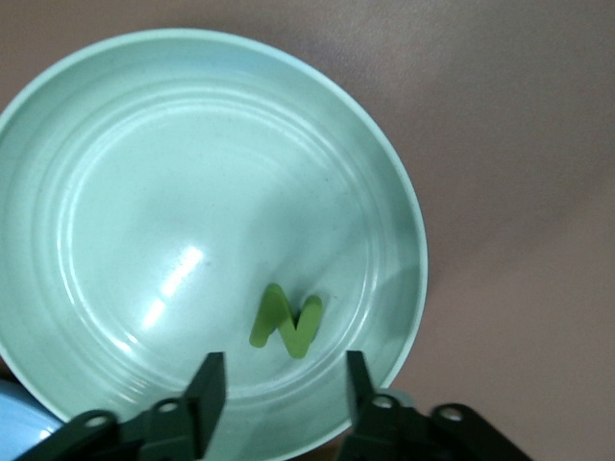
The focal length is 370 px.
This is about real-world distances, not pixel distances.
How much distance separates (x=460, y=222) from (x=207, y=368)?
0.132 m

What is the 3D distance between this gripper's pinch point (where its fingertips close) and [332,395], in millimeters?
36

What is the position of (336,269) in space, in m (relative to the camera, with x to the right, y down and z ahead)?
(0.013, 0.018, 0.179)

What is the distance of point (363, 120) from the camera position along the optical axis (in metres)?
0.143

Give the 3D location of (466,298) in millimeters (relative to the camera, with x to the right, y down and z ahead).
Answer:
(80, 34, 190)

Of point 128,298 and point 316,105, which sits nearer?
point 316,105

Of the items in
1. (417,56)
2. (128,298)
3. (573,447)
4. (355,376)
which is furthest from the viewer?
(573,447)

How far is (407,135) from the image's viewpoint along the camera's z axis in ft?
0.562

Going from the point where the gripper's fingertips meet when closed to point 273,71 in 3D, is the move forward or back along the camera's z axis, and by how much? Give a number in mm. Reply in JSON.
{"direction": "back", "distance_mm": 19}

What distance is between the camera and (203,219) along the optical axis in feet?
0.579

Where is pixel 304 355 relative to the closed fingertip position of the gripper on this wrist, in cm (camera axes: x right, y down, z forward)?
(0.8, 0.2, 2.0)

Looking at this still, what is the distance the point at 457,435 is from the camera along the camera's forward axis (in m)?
0.096

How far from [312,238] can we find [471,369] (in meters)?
0.114

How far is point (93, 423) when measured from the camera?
10.3 centimetres

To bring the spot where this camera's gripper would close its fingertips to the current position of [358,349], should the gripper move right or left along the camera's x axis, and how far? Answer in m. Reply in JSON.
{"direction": "right", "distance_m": 0.035}

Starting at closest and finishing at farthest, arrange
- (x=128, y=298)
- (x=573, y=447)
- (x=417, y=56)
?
(x=417, y=56) < (x=128, y=298) < (x=573, y=447)

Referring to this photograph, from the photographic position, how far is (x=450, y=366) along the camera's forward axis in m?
0.199

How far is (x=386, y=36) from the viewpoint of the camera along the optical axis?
0.161 m

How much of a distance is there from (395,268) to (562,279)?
0.092 m

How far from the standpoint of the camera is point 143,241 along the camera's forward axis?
179 mm

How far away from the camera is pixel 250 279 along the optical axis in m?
0.183

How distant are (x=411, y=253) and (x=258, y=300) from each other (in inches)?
3.08

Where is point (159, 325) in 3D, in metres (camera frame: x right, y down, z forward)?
(-0.076, 0.048, 0.189)

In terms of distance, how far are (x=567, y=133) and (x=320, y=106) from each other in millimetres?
116

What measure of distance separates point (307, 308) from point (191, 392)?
0.071 meters

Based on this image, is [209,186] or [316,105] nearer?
[316,105]
